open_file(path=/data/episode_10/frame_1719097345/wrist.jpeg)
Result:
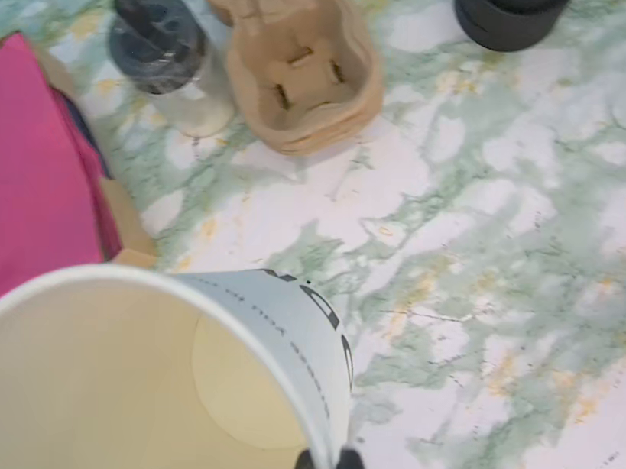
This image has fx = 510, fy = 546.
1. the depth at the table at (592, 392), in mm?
374 mm.
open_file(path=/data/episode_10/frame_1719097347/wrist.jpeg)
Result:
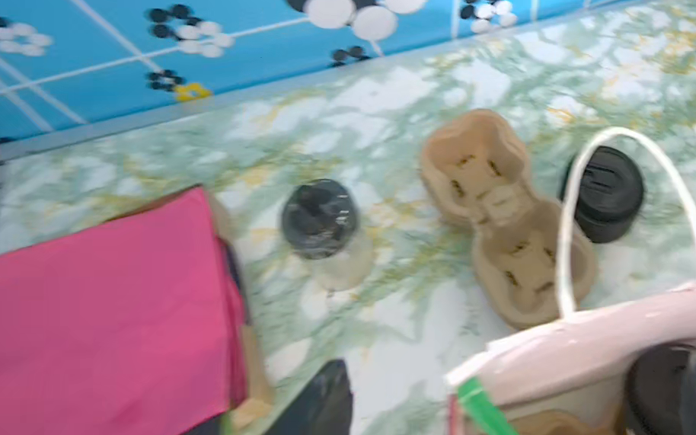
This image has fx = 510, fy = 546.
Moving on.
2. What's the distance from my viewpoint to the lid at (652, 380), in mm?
348 mm.
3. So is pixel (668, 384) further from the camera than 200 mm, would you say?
Yes.
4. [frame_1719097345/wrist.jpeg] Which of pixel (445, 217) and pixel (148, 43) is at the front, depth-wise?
Pixel (148, 43).
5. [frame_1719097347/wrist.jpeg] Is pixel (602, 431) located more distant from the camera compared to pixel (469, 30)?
No.
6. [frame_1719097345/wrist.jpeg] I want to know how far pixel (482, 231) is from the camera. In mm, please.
400 mm.
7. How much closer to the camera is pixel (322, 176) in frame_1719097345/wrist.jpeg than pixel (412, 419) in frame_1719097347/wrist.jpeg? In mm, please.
89 mm.
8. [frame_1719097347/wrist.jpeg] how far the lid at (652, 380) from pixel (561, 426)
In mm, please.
102 mm.
